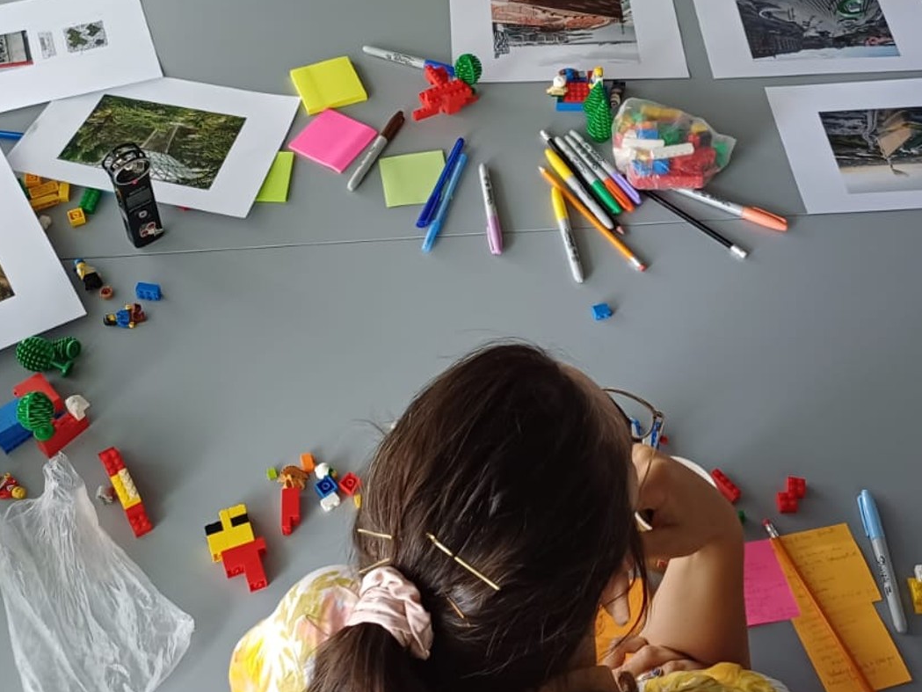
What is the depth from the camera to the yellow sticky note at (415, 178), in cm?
147.6
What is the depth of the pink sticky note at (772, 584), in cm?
112.9
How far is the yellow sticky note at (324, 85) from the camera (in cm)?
158.1
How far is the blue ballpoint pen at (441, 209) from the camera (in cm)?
143.3
